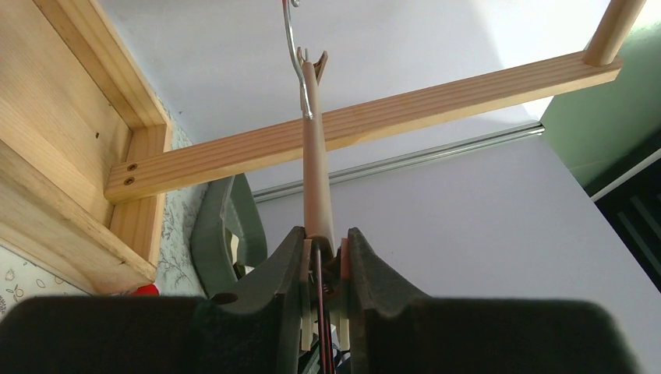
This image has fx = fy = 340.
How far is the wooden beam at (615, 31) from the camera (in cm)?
31.7
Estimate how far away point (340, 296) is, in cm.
11.7
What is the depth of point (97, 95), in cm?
36.7
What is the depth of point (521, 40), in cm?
66.6
